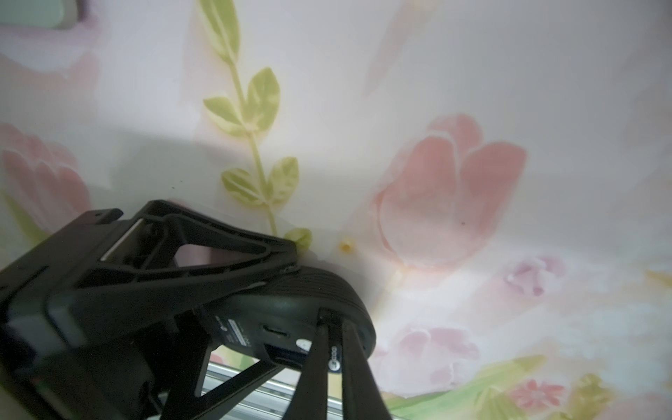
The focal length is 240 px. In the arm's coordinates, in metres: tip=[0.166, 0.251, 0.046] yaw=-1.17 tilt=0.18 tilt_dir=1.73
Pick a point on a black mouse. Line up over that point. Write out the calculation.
Black mouse: pixel (291, 301)
Where the gripper would land: (346, 275)
Error right in the picture ≈ -0.020 m
Error up in the picture ≈ 0.010 m (measured parallel to the ground, though from here the point appears below the landing spot)
Picture right, in the arm's axes = (cos(yaw), sin(yaw)) = (cos(-1.17), sin(-1.17)) = (0.390, -0.921)
Picture up, in the arm's axes = (-sin(yaw), cos(yaw)) = (0.921, 0.390)
Move = error right × picture right + error up × picture up = -0.020 × (0.390, -0.921) + 0.010 × (0.921, 0.390) = (0.001, 0.022) m
Target = tip + move = (0.166, 0.251) + (0.001, 0.022) = (0.167, 0.273) m
Length of the move = √(0.001² + 0.022²) = 0.022 m
Lined up before the move (within 0.02 m)? 0.022 ≥ 0.02, so no
